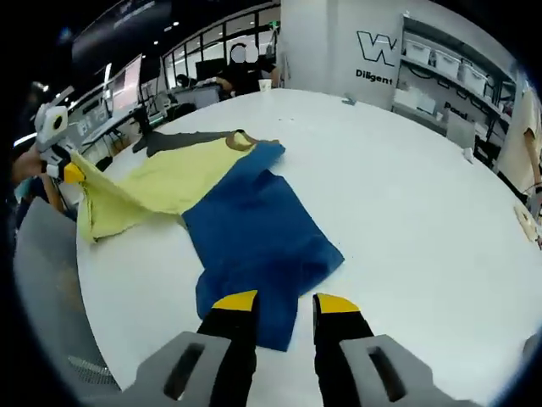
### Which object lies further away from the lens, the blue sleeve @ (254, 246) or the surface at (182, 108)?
the surface at (182, 108)

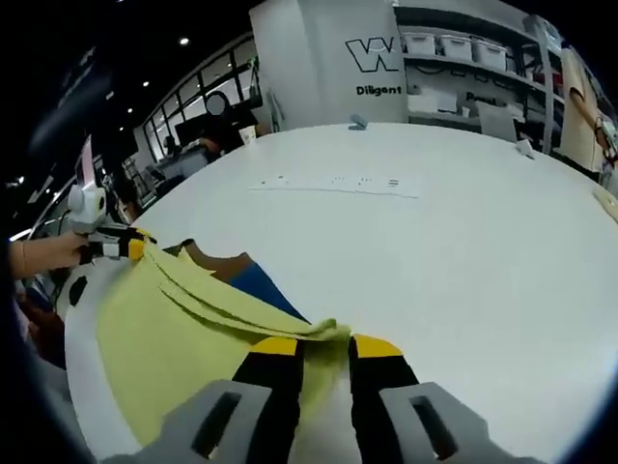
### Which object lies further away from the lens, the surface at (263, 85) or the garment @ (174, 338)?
the surface at (263, 85)

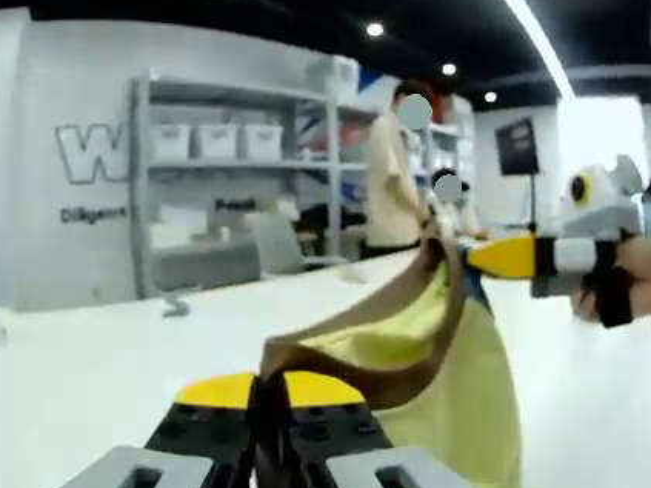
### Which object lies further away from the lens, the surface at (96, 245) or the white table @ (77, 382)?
the surface at (96, 245)

